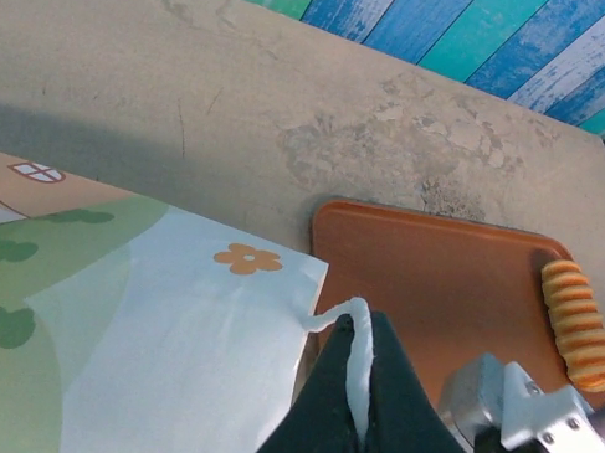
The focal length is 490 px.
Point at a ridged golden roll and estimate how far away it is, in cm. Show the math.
Pixel: (584, 344)
Edges: (556, 334), (601, 317)
Span in pixels = sqrt((601 - 556)^2 + (334 - 317)^2) = 48 px
Actual span: about 5.5 cm
Depth = focal length * actual span / span in pixels = 490 * 5.5 / 48 = 56.1 cm
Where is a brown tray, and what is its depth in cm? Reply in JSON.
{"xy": [454, 282], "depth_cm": 51.5}
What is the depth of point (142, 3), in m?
0.484
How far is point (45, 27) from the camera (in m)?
0.416
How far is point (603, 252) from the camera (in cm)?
70.3
